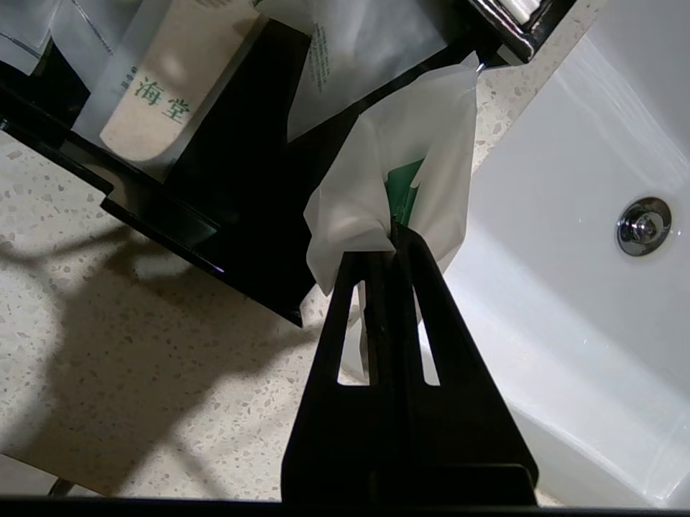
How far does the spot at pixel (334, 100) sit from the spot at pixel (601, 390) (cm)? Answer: 44.5cm
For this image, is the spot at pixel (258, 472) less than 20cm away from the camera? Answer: no
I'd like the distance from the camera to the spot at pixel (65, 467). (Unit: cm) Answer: 24.0cm
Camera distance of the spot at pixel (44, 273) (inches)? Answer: 8.3in
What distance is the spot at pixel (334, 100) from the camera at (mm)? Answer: 184mm
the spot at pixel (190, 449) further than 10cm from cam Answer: yes
